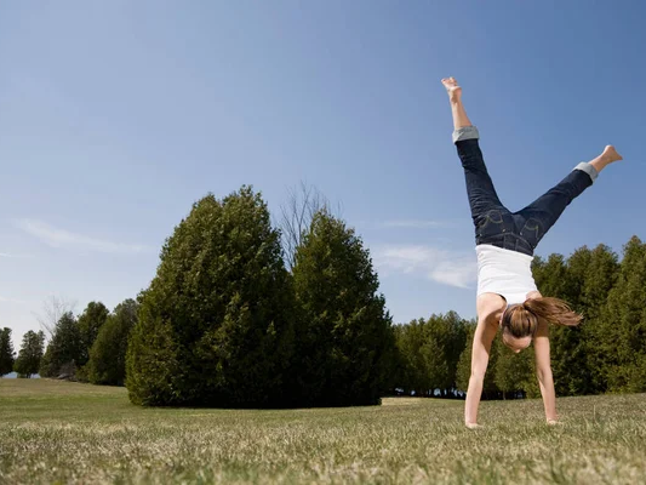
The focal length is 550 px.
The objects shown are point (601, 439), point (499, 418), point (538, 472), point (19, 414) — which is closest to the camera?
point (538, 472)

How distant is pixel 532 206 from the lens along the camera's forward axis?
6072 mm

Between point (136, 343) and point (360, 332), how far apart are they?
10.4 meters

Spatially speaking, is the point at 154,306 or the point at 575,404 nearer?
the point at 575,404

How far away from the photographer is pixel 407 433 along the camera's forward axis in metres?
5.38

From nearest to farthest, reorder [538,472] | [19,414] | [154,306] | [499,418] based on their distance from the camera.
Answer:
[538,472], [499,418], [19,414], [154,306]

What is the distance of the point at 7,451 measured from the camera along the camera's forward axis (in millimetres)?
4550

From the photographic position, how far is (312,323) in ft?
86.9

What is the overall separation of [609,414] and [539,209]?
148 inches

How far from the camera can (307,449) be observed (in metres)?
4.10

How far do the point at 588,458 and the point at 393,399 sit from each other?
123 feet

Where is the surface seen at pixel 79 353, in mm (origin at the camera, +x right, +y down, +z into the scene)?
(-27409, 12481, 61290)

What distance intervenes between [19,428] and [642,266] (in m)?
30.6

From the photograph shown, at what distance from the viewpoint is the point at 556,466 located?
9.07ft

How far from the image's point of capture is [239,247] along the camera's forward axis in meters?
24.2

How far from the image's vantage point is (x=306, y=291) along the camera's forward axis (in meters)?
27.4

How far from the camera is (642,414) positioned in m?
7.74

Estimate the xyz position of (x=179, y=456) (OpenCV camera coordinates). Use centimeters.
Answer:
(-99, 148, 378)

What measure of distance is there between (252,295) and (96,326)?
45.6 metres

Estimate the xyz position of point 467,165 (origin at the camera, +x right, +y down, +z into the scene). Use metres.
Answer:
(1.64, -0.87, 6.26)

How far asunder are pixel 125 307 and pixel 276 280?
3831cm

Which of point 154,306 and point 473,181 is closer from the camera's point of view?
point 473,181
